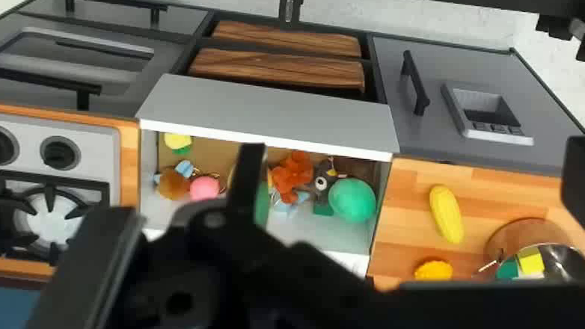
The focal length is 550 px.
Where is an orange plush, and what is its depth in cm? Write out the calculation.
Pixel: (295, 170)
Edges: (277, 191), (310, 161)
Apparent span = √((310 − 277)² + (191 − 161)²) = 45 px
Actual span ≈ 6.9 cm
Depth = focal length × actual span / apparent span = 550 × 6.9 / 45 = 84.3 cm
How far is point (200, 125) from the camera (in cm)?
73.9
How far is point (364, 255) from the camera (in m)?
0.781
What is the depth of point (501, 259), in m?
0.768
